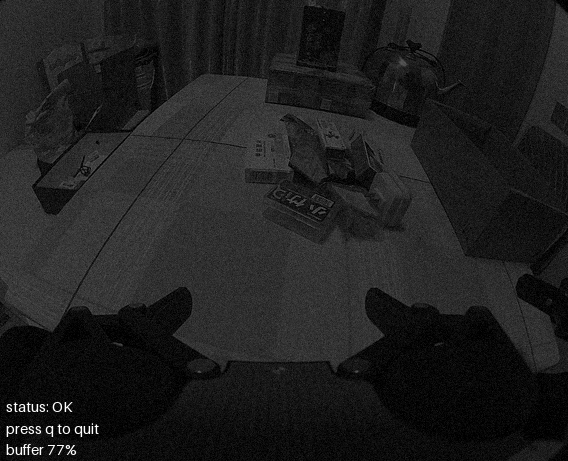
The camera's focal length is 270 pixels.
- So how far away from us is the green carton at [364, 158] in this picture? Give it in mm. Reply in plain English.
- From the look of it, the green carton at [364, 158] is 393 millimeters from the camera.
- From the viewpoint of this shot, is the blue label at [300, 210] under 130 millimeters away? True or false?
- false
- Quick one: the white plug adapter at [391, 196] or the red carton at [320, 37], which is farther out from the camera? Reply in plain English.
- Comparing the white plug adapter at [391, 196] and the red carton at [320, 37], the more distant object is the red carton.
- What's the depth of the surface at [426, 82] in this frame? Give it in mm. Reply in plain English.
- In this image, the depth of the surface at [426, 82] is roughly 576 millimeters.
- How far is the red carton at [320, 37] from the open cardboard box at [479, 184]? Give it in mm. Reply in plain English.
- The estimated distance from the open cardboard box at [479, 184] to the red carton at [320, 37] is 499 millimeters.
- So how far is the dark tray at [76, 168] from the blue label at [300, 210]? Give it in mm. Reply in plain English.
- The straight-line distance between the dark tray at [76, 168] and the blue label at [300, 210] is 894 millimeters.
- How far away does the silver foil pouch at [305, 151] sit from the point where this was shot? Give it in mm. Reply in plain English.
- From the viewpoint of this photo, the silver foil pouch at [305, 151] is 372 millimeters away.
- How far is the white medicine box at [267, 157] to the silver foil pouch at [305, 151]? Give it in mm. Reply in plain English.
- Measured point to point, the white medicine box at [267, 157] and the silver foil pouch at [305, 151] are 62 millimeters apart.
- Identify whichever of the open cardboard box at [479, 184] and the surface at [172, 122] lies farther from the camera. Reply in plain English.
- From the camera's viewpoint, the farther of the open cardboard box at [479, 184] and the surface at [172, 122] is the surface at [172, 122].
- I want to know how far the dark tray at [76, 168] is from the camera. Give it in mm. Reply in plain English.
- From the viewpoint of this photo, the dark tray at [76, 168] is 740 millimeters away.
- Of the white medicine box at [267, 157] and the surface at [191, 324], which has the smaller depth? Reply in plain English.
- When the white medicine box at [267, 157] and the surface at [191, 324] are compared by distance to the camera, the closer is the surface at [191, 324].
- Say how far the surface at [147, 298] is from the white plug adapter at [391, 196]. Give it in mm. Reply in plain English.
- The distance from the surface at [147, 298] to the white plug adapter at [391, 196] is 311 millimeters.
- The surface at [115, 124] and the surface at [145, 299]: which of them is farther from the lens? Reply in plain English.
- Of the pair the surface at [115, 124] and the surface at [145, 299], the one farther out is the surface at [115, 124].
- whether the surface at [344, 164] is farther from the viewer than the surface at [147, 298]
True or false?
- true
